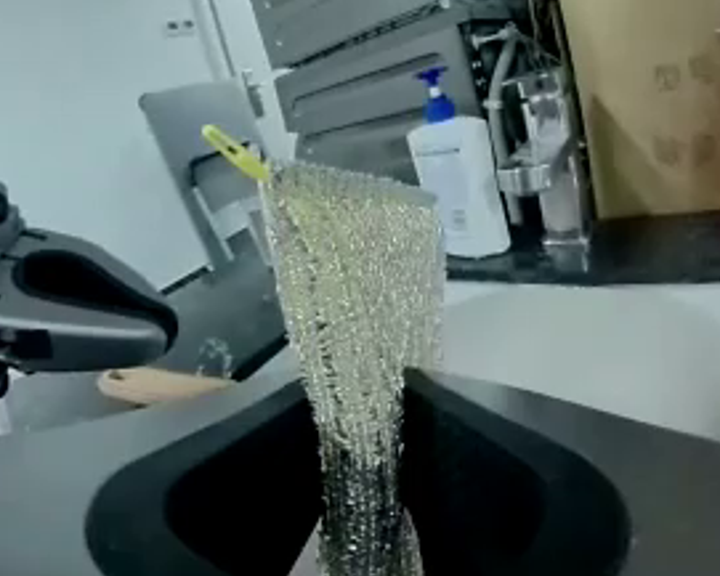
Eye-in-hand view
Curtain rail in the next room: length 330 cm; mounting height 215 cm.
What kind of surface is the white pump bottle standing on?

A dark, glossy ledge

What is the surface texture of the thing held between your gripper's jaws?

Sparkly, metallic-looking mesh

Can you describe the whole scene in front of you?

My dark gripper jaws are holding a glittery, silvery-yellow mesh item with a yellow loop at its corner. Behind it, a white pump bottle with a blue top stands on a dark ledge next to a clear container and a brown board or box. A grey folding chair and a pale wall are in the background on the left, with part of another dark gripper nearby.

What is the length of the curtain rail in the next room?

The curtain rail in the next room is 330 cm long.

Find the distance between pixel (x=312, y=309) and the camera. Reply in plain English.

That's 85 millimetres.

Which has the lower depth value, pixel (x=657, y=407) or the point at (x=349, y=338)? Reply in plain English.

Should be the point at (x=349, y=338).

